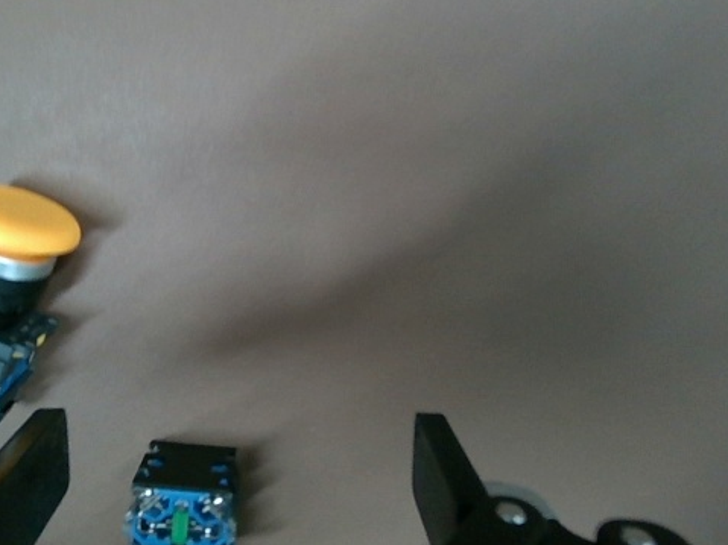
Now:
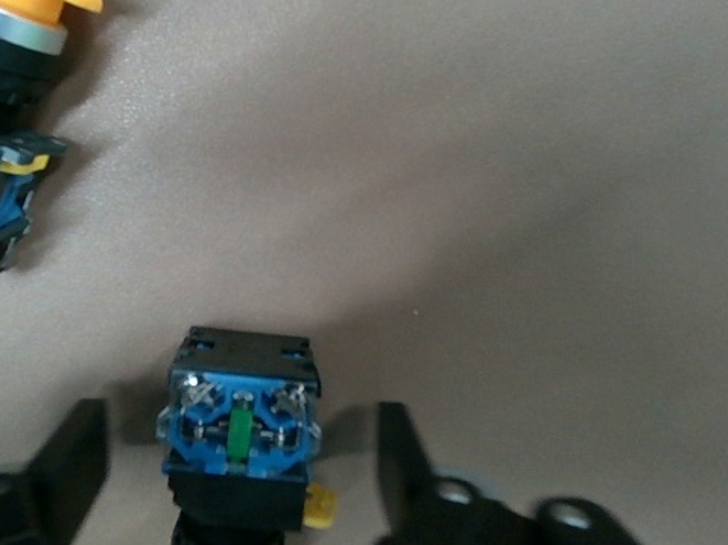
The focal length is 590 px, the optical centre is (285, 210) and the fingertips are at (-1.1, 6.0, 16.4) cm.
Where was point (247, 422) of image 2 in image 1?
[185, 520]
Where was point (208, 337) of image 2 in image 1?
[162, 453]
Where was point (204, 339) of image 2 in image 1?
[158, 455]
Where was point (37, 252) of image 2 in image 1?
[39, 390]
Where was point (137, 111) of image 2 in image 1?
[111, 292]
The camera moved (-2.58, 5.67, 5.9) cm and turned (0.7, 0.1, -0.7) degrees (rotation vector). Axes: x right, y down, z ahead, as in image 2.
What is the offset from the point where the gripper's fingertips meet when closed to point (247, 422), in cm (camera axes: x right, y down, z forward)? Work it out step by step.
Same point in image 1: (185, 520)
Lens distortion: small
Corrected for the turn = (185, 520) rotated by (-0.7, -0.1, 0.7) degrees = (179, 528)
Parallax in y = 528 - 422 = 106 px
Pixels from centre = 528 - 210 = 318 px
Depth = (focal length * move down - pixels from centre * move ahead) / parallax = (590 * 5.67 - 318 * 5.9) / 106 = (3345.3 - 1876.2) / 106 = 1469.1 / 106 = 13.9 cm
Right of the camera = (x - centre x) * depth / focal length = (247 - 285) * 13.9 / 590 = -0.9 cm
Down from the camera = (y - centre y) * depth / focal length = (422 - 210) * 13.9 / 590 = 5.0 cm
Offset = (right, down, depth) - fingertips = (-0.9, 5.0, 13.9) - (-1.1, 6.0, 16.4) = (0.2, -1.0, -2.5) cm
If I closed now, would that point be between the fingertips? maybe
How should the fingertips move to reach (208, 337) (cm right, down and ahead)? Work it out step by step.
Same point in image 1: (162, 453)
Lens distortion: small
Corrected for the turn = (162, 453) rotated by (-0.7, -0.1, 0.7) degrees = (157, 460)
Parallax in y = 460 - 337 = 123 px
Pixels from centre = 460 - 210 = 250 px
Depth = (focal length * move down - pixels from centre * move ahead) / parallax = (590 * 5.67 - 250 * 5.9) / 123 = (3345.3 - 1475) / 123 = 1870.3 / 123 = 15.2 cm
Right of the camera = (x - centre x) * depth / focal length = (208 - 285) * 15.2 / 590 = -2.0 cm
Down from the camera = (y - centre y) * depth / focal length = (337 - 210) * 15.2 / 590 = 3.3 cm
Offset = (right, down, depth) - fingertips = (-2.0, 3.3, 15.2) - (-1.1, 6.0, 16.4) = (-0.9, -2.7, -1.2) cm
If I closed now, would that point be between the fingertips? no
